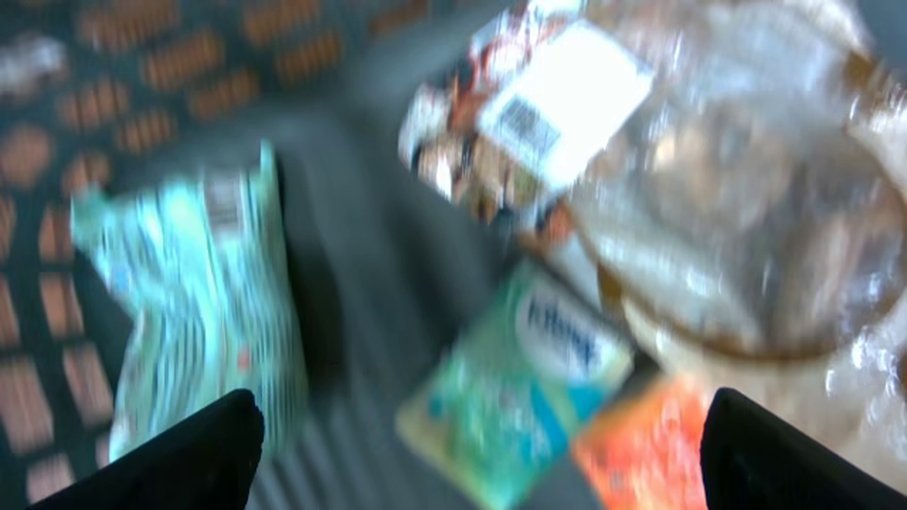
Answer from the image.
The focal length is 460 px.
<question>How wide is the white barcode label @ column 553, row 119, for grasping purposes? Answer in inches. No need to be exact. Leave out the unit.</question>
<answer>2</answer>
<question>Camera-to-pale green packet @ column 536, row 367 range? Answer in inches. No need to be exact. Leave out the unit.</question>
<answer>6</answer>
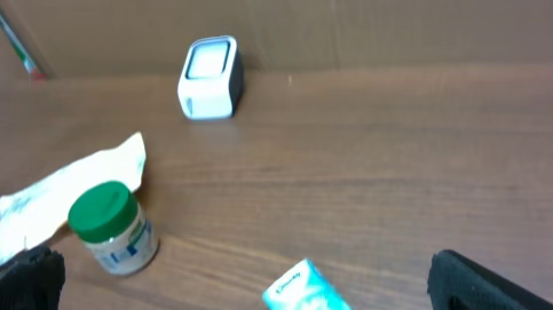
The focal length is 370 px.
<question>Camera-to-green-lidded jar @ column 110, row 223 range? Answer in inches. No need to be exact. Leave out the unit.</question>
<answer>14</answer>
